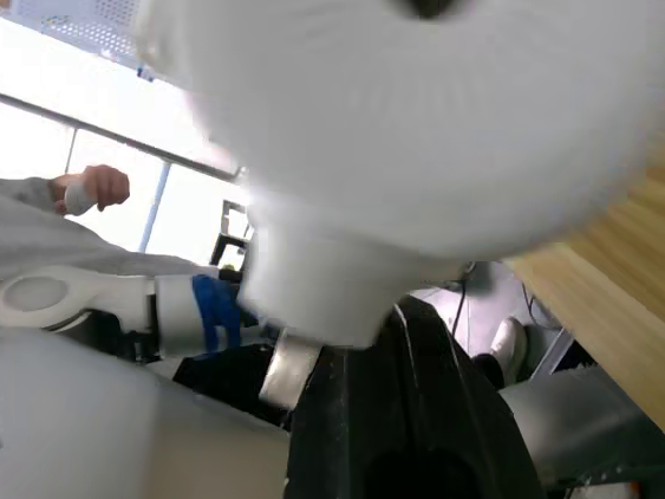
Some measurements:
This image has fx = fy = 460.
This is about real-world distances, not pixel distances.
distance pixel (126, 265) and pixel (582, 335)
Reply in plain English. In the real scene, pixel (126, 265) and pixel (582, 335) are separated by 72 centimeters, point to point.
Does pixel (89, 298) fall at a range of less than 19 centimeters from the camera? no
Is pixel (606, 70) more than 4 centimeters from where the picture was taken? yes
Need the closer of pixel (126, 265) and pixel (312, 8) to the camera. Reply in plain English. In the depth comparison of pixel (126, 265) and pixel (312, 8), the closer one is pixel (312, 8).
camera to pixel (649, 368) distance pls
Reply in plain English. Pixel (649, 368) sits 30 centimeters from the camera.
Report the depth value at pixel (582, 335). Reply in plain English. Pixel (582, 335) appears at a camera distance of 36 centimeters.
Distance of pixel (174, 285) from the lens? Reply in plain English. The distance between the lens and pixel (174, 285) is 36 centimeters.
